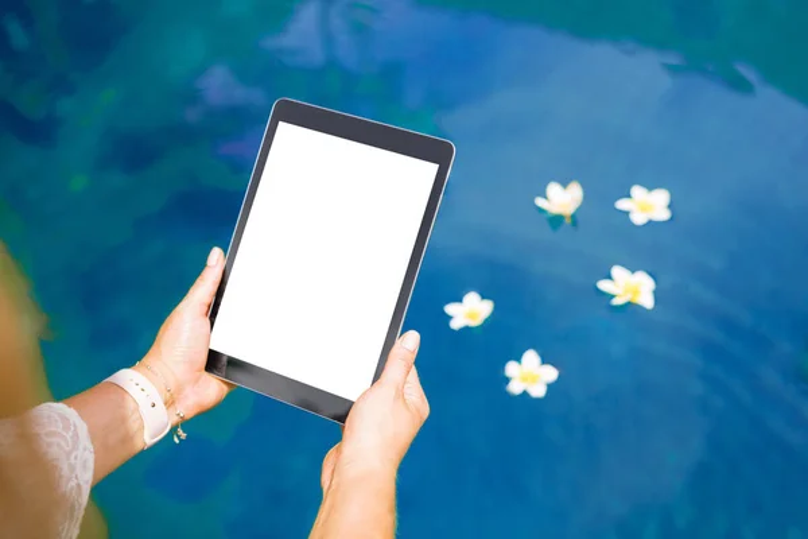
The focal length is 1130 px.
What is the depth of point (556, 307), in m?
0.973
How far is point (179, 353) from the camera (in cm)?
92.4
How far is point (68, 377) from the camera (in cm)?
107.8
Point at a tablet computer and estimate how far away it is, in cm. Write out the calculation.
Pixel: (323, 255)
Opposite edges: (275, 398), (369, 120)
Apparent size = √((369 − 275)² + (398 − 120)²) = 293 px
Real size ≈ 23.5 cm
Depth = focal length × real size ÷ apparent size = 1130 × 23.5 ÷ 293 = 90.6 cm
